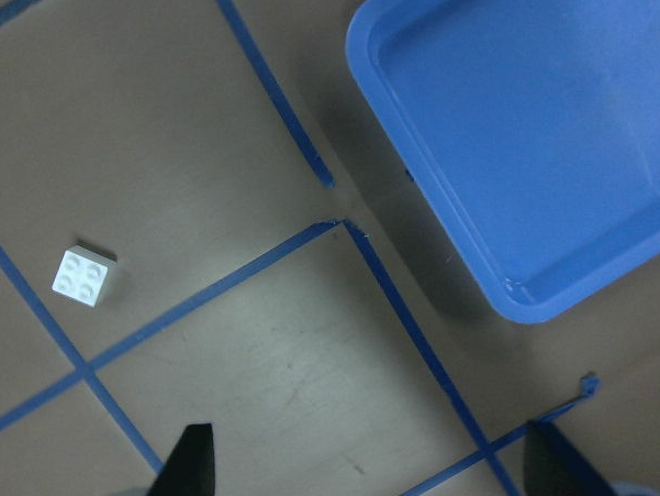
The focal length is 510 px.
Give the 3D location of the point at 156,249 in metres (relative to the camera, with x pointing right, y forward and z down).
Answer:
(-0.123, 0.360, 0.001)

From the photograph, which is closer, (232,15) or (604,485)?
(604,485)

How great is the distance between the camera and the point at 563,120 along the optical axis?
0.36m

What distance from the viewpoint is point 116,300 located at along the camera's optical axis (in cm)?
36.5

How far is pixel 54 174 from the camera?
343 millimetres

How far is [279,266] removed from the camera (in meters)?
0.37

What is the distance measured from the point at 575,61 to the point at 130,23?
0.994 feet

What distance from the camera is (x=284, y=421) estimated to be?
1.301 feet

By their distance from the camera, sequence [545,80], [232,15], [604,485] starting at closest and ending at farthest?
[604,485] < [232,15] < [545,80]

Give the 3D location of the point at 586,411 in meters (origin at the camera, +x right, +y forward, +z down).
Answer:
(0.212, 0.418, 0.135)

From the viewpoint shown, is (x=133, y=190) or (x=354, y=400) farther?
(x=354, y=400)

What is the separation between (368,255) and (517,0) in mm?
202

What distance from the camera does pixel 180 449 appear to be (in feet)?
0.42

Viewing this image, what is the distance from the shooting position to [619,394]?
0.42 metres

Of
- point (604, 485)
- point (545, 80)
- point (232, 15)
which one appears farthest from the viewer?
point (545, 80)

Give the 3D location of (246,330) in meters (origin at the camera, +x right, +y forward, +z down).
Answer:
(-0.062, 0.378, 0.061)

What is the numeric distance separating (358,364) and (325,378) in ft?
0.09

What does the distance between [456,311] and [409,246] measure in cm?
6.5

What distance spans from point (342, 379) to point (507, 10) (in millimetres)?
290

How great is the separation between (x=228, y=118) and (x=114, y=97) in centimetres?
7.5

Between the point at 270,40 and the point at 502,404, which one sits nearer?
the point at 270,40

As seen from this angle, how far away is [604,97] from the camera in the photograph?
14.15 inches

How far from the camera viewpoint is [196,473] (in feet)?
0.42
